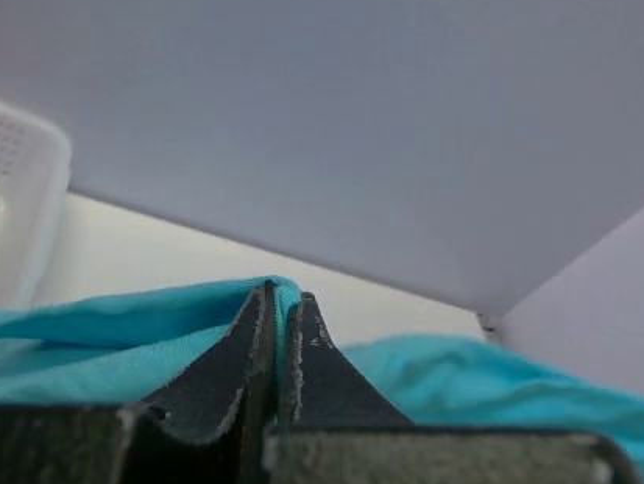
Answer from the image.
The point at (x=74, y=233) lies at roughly 70.8 centimetres from the camera.
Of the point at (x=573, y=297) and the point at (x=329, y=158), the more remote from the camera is the point at (x=573, y=297).
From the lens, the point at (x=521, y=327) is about 110.6 centimetres away.
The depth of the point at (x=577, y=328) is 100.8 centimetres.
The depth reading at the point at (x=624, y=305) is 95.1 centimetres.
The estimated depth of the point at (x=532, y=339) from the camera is 108.0 centimetres.
